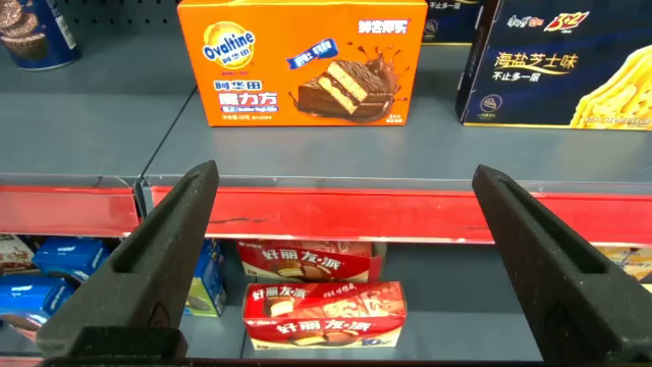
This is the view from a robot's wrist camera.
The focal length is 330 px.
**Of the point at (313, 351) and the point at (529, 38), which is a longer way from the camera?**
The point at (313, 351).

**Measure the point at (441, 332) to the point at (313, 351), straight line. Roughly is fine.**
217 mm.

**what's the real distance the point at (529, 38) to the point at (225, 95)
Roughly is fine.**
234 mm.

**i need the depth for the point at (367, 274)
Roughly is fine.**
561 mm.

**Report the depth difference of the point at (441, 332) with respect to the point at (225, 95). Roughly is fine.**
286 mm.

